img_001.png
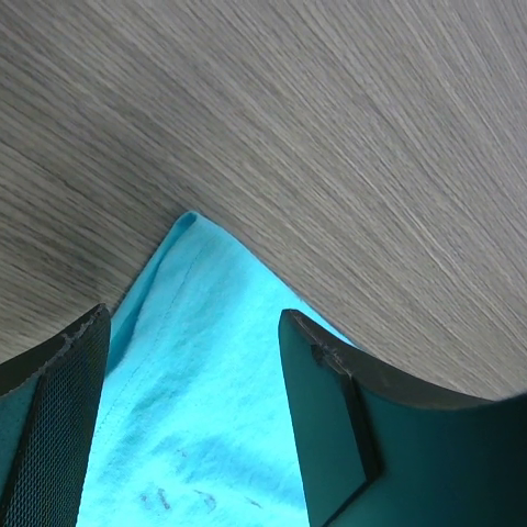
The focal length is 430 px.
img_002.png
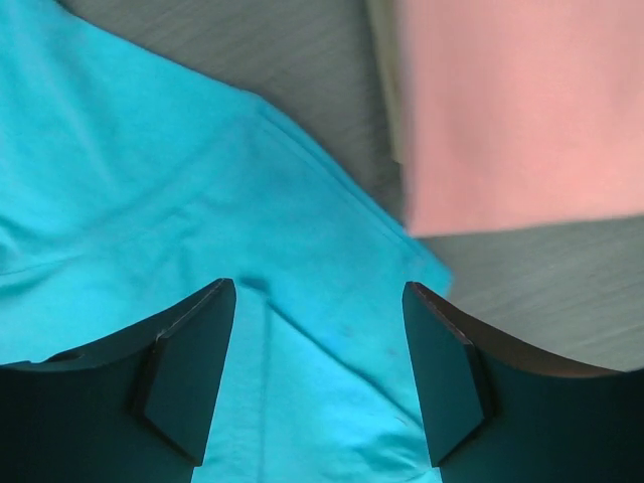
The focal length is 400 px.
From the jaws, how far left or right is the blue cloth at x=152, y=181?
0.100 m left
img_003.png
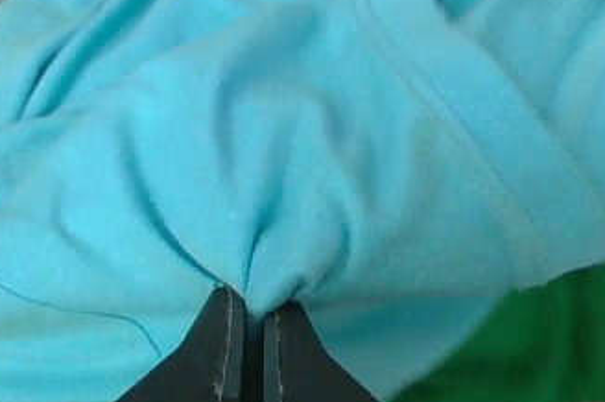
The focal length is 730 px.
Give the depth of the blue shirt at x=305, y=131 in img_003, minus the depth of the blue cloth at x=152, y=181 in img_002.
-0.077 m
